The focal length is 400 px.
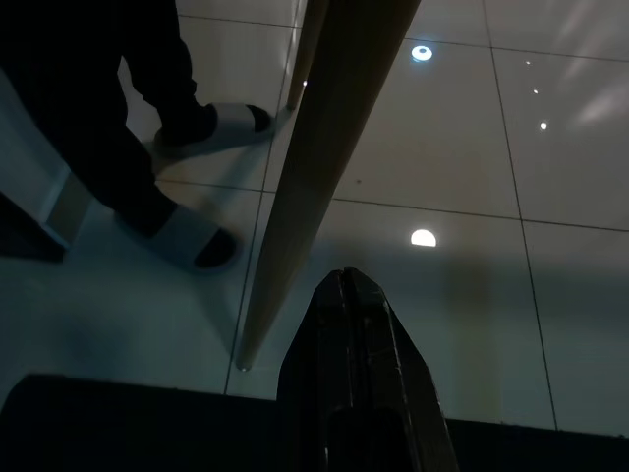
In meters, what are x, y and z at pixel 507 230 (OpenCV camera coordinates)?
(0.397, -0.017, 0.804)

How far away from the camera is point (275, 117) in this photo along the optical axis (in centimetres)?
88.6

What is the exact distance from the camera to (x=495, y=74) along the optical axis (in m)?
0.980

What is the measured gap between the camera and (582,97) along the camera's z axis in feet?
3.167

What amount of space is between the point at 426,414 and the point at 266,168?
0.790m

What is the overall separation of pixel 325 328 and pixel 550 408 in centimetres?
74.3

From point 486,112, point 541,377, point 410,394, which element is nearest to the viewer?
point 410,394

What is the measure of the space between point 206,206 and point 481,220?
56.0cm

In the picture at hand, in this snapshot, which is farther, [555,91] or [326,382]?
[555,91]

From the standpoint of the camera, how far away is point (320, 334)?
78 mm

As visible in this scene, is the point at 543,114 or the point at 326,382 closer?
the point at 326,382

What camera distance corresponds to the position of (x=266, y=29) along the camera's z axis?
1.003 m

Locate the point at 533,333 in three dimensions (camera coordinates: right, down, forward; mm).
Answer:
(399, 174, 713)

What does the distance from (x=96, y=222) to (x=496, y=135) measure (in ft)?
2.888

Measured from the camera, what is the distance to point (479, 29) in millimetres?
1049

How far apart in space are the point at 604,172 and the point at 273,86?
0.783m

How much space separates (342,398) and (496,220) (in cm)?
83.4

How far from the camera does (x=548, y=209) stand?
2.723 ft

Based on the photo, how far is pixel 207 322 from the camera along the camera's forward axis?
2.237 feet

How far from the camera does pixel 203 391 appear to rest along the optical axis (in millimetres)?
630

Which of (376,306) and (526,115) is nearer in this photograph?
(376,306)

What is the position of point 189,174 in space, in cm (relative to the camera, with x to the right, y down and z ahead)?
(-26.1, -13.3, 81.2)

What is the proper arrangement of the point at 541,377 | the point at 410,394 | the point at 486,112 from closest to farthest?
1. the point at 410,394
2. the point at 541,377
3. the point at 486,112
